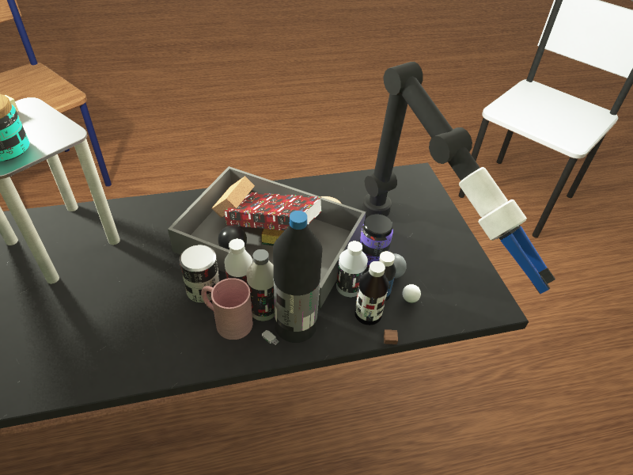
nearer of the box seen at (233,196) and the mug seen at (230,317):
The mug.
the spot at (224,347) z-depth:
101.5 centimetres.
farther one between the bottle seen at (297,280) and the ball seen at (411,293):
The ball.
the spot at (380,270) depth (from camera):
97.4 centimetres.
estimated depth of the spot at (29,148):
95.3 centimetres.
